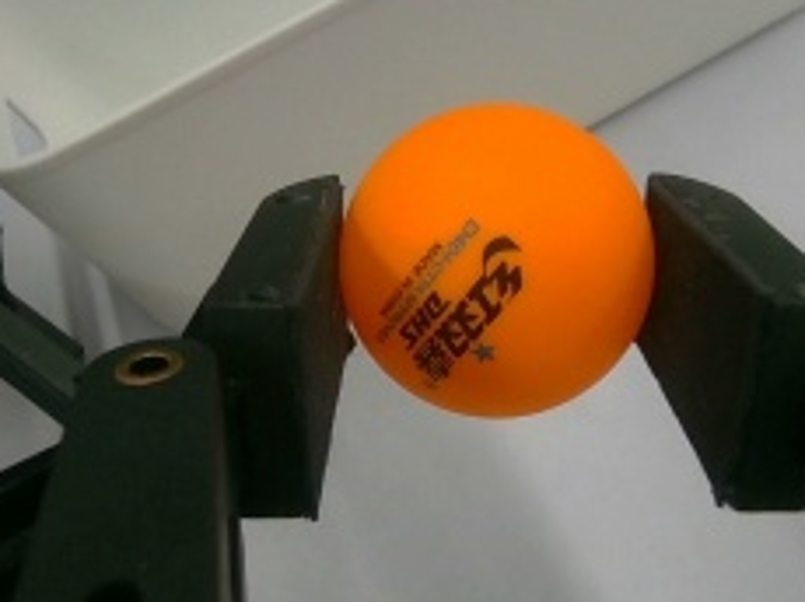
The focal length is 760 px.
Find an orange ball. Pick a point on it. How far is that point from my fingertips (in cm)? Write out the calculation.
Where the fingertips would meet: pixel (499, 299), depth ≈ 11.2 cm
Orange ball: pixel (495, 250), depth ≈ 8.7 cm
Forward = object depth - fingertip depth = 8.7 - 11.2 = -2.5 cm
Right of the fingertips ≈ -0.2 cm
Down from the fingertips ≈ -0.7 cm
Straight-line distance = √(forward² + right² + down²) = √((-2.5)² + (-0.2)² + (-0.7)²) = 2.6 cm
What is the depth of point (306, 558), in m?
0.200
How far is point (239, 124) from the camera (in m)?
0.188
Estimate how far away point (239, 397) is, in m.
0.077
